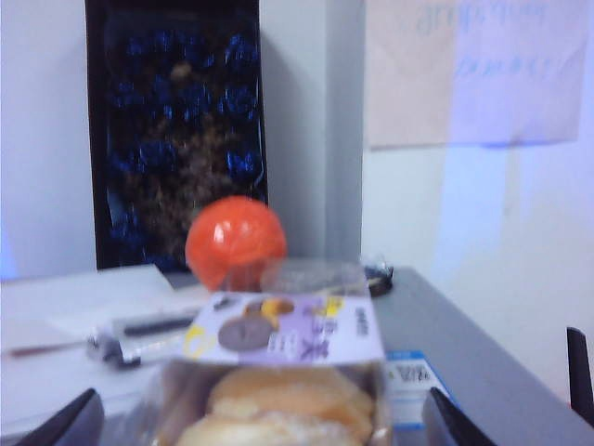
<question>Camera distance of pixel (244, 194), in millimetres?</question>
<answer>Approximately 575 millimetres.</answer>
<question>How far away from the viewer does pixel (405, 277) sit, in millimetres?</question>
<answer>Approximately 379 millimetres.</answer>
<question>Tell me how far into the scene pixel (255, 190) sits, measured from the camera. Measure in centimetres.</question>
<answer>Approximately 58.1 centimetres.</answer>
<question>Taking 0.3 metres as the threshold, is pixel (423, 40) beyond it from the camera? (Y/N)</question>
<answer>Y.</answer>
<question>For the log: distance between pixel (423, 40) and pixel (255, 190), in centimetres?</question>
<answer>Approximately 28.1 centimetres.</answer>
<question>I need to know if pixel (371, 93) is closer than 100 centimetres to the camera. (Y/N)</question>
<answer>Y.</answer>
